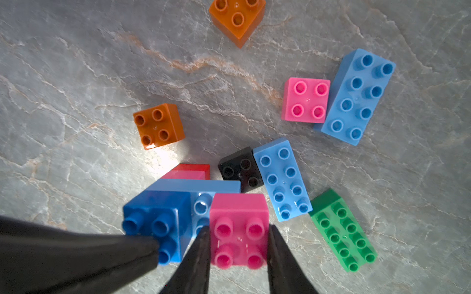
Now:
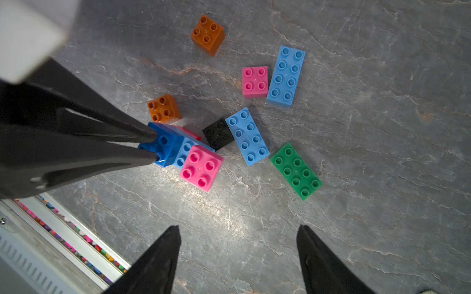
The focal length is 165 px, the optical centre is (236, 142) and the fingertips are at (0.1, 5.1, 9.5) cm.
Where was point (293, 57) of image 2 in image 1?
[377, 73]
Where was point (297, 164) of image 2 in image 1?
[351, 230]
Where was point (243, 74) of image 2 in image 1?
[292, 88]
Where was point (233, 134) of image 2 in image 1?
[265, 178]
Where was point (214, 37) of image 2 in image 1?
[249, 18]
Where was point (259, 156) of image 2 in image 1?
[298, 212]
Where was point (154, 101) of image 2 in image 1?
[145, 113]
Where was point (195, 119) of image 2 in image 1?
[206, 141]
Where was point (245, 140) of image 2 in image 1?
[282, 189]
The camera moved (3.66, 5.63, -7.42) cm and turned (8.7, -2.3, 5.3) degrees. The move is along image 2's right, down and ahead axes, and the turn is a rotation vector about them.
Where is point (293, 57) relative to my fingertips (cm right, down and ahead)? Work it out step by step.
In image 1: (377, 73)
Lens distortion: small
Corrected for the turn = (377, 73) rotated by (-8.7, 2.3, -5.3) degrees = (375, 87)
Shift in x = 375 − 293 = 82 px
Pixels from centre = 375 − 236 = 139 px
Depth = (focal length × move right − pixels from centre × move ahead) / shift = (165 × 3.66 − 139 × (-7.42)) / 82 = (603.9 − (-1031.38)) / 82 = 1635.28 / 82 = 19.9 cm
Right of the camera ≈ 6.8 cm
Down from the camera ≈ -9.5 cm
Offset = (right, down, depth) − fingertips = (6.8, -9.5, 19.9) − (0.1, 5.1, 9.5) = (6.7, -14.6, 10.4) cm
Would the fingertips close on that exact spot? no
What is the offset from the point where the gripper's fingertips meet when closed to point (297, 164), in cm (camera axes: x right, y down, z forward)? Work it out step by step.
In image 1: (351, 230)
Lens distortion: small
Corrected for the turn = (351, 230) rotated by (-8.7, 2.3, -5.3) degrees = (383, 256)
Shift in y = 256 − 164 = 92 px
Pixels from centre = 256 − 142 = 114 px
Depth = (focal length × move down − pixels from centre × move ahead) / shift = (165 × 5.63 − 114 × (-7.42)) / 92 = (928.95 − (-845.88)) / 92 = 1774.83 / 92 = 19.3 cm
Right of the camera ≈ 7.1 cm
Down from the camera ≈ 2.3 cm
Offset = (right, down, depth) − fingertips = (7.1, 2.3, 19.3) − (0.1, 5.1, 9.5) = (7.0, -2.8, 9.8) cm
Would the fingertips close on that exact spot? no
